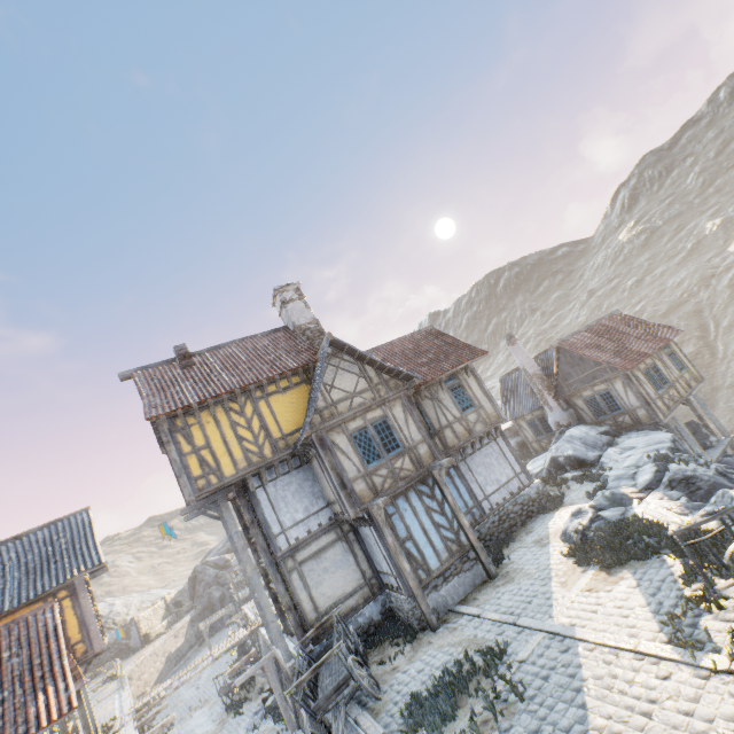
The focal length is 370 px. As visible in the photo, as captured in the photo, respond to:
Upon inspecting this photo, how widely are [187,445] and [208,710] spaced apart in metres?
22.4

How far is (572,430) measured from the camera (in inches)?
784

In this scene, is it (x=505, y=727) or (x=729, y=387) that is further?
(x=729, y=387)

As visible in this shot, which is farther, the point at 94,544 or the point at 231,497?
the point at 94,544

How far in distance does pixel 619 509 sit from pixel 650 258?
79924 mm

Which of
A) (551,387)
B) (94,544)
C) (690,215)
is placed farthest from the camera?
(690,215)

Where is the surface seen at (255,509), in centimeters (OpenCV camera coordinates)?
(-397, 507, 1304)

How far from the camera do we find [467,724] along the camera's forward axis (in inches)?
268

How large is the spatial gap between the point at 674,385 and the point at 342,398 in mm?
19025

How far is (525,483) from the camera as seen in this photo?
1633 centimetres

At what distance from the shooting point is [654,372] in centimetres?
1998

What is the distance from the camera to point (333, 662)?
10789mm

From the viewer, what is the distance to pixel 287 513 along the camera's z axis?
13.4m

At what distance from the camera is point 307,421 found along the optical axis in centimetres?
1213

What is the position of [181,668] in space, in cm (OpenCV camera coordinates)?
(-1856, 3017, 3678)

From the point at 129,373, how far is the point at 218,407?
4446mm

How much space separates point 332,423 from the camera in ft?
42.4

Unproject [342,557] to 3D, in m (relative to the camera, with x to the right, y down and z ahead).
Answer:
(-0.90, 6.98, 13.42)

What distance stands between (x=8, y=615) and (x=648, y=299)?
76.4 metres

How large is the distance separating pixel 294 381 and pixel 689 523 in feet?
40.8

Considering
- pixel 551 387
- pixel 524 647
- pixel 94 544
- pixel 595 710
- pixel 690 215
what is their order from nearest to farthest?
pixel 595 710 < pixel 524 647 < pixel 94 544 < pixel 551 387 < pixel 690 215

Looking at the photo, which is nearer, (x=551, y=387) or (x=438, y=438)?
(x=438, y=438)

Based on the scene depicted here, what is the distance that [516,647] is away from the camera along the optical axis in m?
8.46
